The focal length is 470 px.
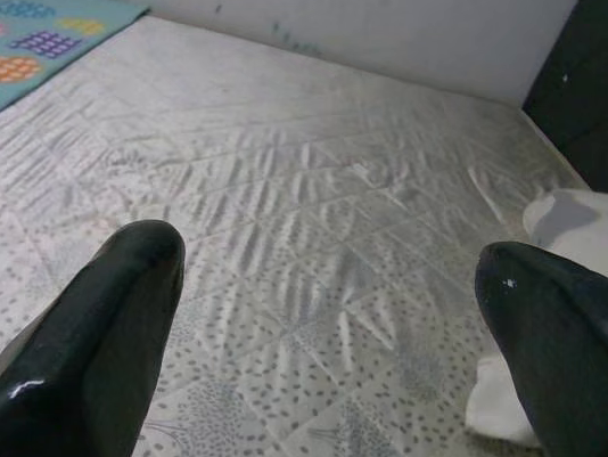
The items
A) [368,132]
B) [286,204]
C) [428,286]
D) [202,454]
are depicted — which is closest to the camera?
[202,454]

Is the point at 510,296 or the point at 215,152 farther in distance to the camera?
the point at 215,152

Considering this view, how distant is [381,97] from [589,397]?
1.274 metres

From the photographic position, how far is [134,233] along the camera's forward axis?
0.088 m

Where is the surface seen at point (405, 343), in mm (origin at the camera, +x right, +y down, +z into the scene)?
(128, 143, 577)

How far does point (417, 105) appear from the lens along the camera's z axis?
50.11 inches

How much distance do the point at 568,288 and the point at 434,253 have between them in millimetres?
694

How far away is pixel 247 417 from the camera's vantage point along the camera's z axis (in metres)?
0.450

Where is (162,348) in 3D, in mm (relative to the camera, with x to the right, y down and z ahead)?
(-28, 24, 91)

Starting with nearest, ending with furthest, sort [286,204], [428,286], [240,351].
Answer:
[240,351] → [428,286] → [286,204]

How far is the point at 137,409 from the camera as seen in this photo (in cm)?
7.9

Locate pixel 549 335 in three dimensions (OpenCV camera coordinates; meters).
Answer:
(0.040, 0.018, 0.076)

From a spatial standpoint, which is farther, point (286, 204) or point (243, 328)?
point (286, 204)

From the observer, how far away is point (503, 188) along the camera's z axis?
0.996m

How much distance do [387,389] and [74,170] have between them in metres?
0.545

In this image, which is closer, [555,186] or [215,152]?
[215,152]

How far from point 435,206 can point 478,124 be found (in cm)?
52.2

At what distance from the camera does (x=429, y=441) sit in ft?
1.568

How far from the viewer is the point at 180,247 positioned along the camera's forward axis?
3.80 inches

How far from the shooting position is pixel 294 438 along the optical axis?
445 mm

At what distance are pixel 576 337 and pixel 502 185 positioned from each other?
3.367 feet

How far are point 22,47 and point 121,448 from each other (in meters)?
1.151

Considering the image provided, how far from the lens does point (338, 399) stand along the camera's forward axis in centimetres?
49.1
